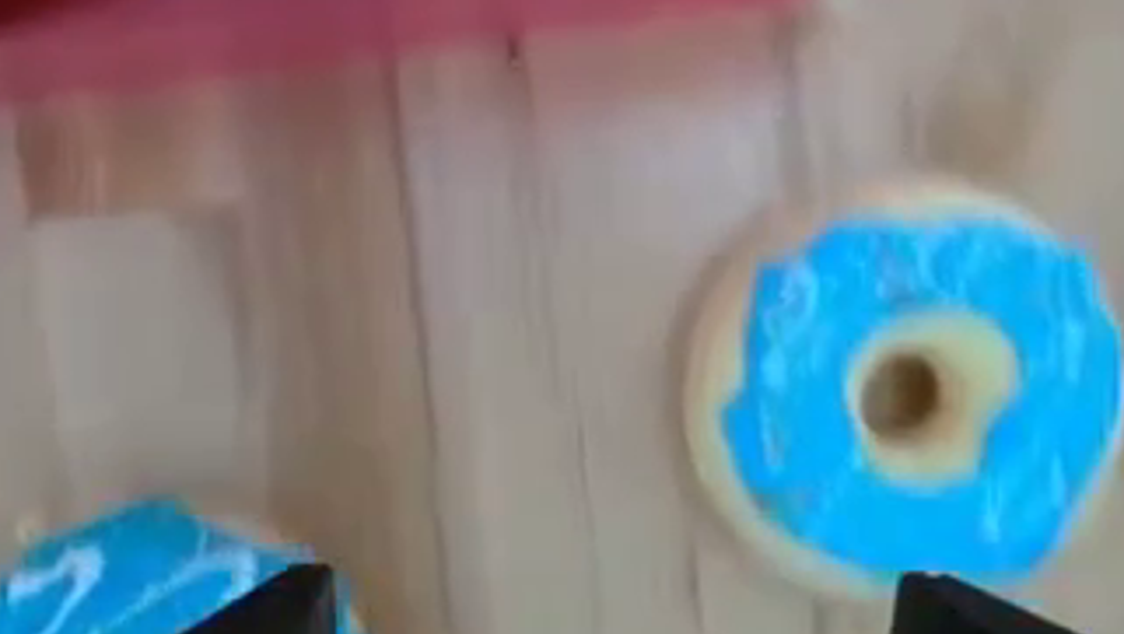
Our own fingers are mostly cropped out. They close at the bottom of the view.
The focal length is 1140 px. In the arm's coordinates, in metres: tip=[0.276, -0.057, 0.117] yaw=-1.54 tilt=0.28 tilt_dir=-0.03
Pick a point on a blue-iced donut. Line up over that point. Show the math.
Blue-iced donut: at (905, 415)
Going straight down, the gripper lands at: (555, 466)
Error right in the image ≈ 0.066 m
Error up in the image ≈ 0.013 m
Image right, in the arm's axes = (cos(yaw), sin(yaw)) = (cos(-1.54), sin(-1.54)) = (0.031, -1.000)
Image up, in the arm's axes = (-sin(yaw), cos(yaw)) = (1.000, 0.031)
Move = error right × image right + error up × image up = 0.066 × (0.031, -1.000) + 0.013 × (1.000, 0.031) = (0.015, -0.066) m
Goal = tip + move = (0.276, -0.057) + (0.015, -0.066) = (0.291, -0.123) m
Distance to move = √(0.015² + (-0.066)²) = 0.068 m
Lined up to begin with (within 0.02 m)? 0.068 ≥ 0.02, so no
